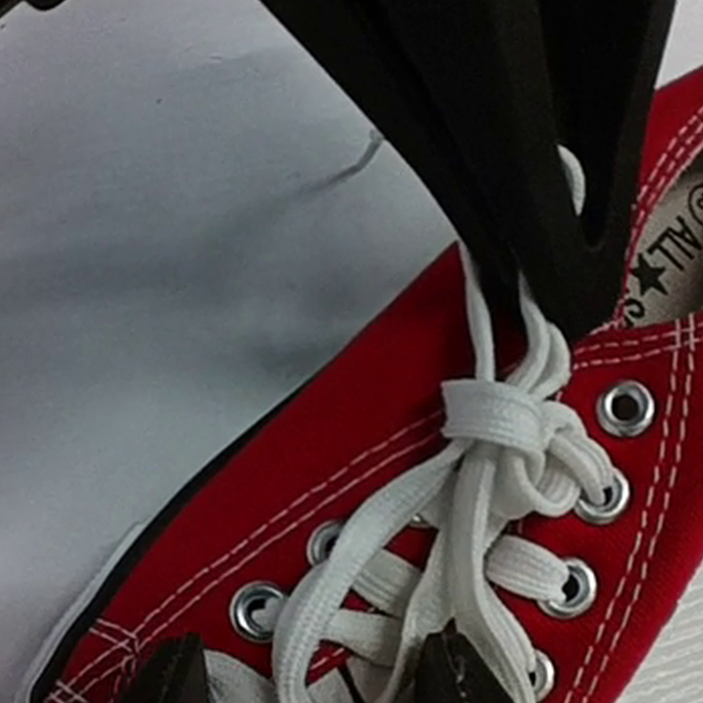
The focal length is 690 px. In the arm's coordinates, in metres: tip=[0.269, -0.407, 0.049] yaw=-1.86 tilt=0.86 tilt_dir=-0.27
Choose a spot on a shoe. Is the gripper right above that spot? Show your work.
Shoe: at (536, 512)
Where the gripper would land: (322, 660)
Gap right in the image ≈ 0.032 m
Gap up in the image ≈ 0.021 m
Image right, in the arm's axes = (cos(yaw), sin(yaw)) = (cos(-1.86), sin(-1.86)) = (-0.285, -0.958)
Image up, in the arm's axes = (-sin(yaw), cos(yaw)) = (0.958, -0.285)
Move = gap right * image right + gap up * image up = 0.032 * (-0.285, -0.958) + 0.021 * (0.958, -0.285) = (0.011, -0.037) m
New position = tip + move = (0.269, -0.407) + (0.011, -0.037) = (0.280, -0.444) m
Length of the move = sqrt(0.011^2 + (-0.037)^2) = 0.039 m
Lined up (within 0.02 m)? 0.039 >= 0.02, so no
